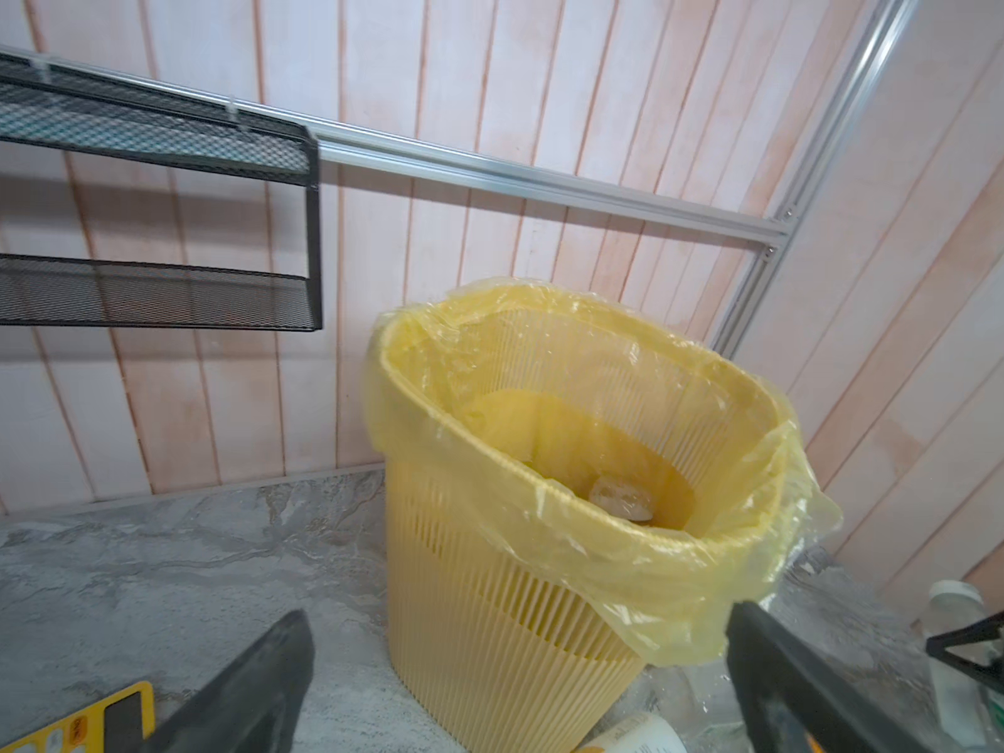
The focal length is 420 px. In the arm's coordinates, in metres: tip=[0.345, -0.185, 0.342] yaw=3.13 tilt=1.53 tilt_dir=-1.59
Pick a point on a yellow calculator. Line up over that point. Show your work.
Yellow calculator: at (79, 723)
Where the gripper would land: below the image
Gap right in the image ~ -0.256 m
Gap up in the image ~ 0.094 m
Image right, in the arm's axes = (cos(yaw), sin(yaw)) = (cos(3.13), sin(3.13)) = (-1.000, 0.012)
Image up, in the arm's axes = (-sin(yaw), cos(yaw)) = (-0.012, -1.000)
Move = gap right * image right + gap up * image up = -0.256 * (-1.000, 0.012) + 0.094 * (-0.012, -1.000) = (0.255, -0.097) m
New position = tip + move = (0.345, -0.185) + (0.255, -0.097) = (0.600, -0.282) m
Length of the move = sqrt(0.255**2 + (-0.097)**2) = 0.273 m
Lined up before the move (within 0.02 m)? 0.273 >= 0.02, so no
